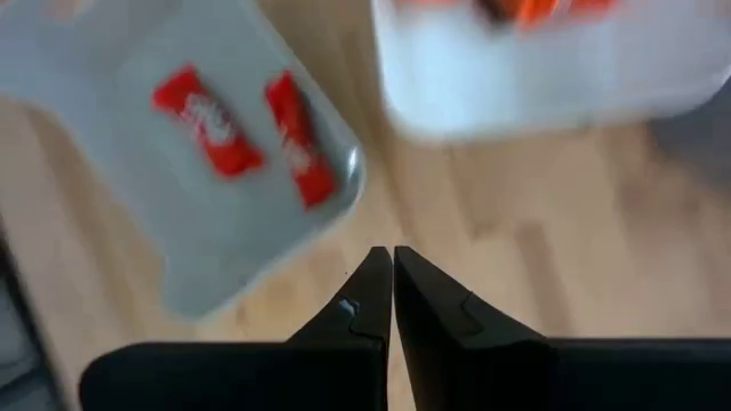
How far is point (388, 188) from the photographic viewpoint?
0.820 ft

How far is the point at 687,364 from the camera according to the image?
0.036 meters

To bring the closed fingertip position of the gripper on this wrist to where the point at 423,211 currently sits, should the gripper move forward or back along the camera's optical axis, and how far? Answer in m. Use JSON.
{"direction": "forward", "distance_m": 0.139}

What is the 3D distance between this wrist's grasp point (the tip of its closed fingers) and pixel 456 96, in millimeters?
155

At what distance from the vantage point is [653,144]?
8.59 inches

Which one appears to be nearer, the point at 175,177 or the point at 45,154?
the point at 175,177

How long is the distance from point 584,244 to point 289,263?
195 millimetres

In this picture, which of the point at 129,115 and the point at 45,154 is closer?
the point at 129,115

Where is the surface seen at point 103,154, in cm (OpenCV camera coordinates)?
(-15.9, -3.0, 22.5)

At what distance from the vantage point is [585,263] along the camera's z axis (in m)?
0.234

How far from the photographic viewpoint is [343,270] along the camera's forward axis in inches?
10.28

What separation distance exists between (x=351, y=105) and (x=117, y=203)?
0.198m

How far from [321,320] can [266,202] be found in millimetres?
207

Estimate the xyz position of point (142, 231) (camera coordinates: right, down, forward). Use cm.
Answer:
(-17.1, 2.1, 28.5)

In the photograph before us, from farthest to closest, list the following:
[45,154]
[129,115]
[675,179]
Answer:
[45,154]
[129,115]
[675,179]

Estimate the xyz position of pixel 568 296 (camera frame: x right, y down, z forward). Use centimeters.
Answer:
(13.1, 6.0, 23.8)

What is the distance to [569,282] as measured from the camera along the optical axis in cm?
23.7

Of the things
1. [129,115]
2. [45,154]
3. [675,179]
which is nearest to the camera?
[675,179]

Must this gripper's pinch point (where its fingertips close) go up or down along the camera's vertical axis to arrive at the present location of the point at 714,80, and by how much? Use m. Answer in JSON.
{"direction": "up", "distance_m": 0.065}

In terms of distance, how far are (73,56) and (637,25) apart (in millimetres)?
328

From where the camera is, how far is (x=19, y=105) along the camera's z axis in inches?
11.41

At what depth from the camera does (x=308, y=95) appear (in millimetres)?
245

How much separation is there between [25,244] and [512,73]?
1.298 feet

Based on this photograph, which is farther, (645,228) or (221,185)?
(221,185)

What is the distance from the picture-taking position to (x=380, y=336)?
0.059 m

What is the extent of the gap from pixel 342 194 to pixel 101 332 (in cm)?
24.3

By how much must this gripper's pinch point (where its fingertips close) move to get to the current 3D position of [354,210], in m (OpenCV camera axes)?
(-0.017, -0.014, 0.146)
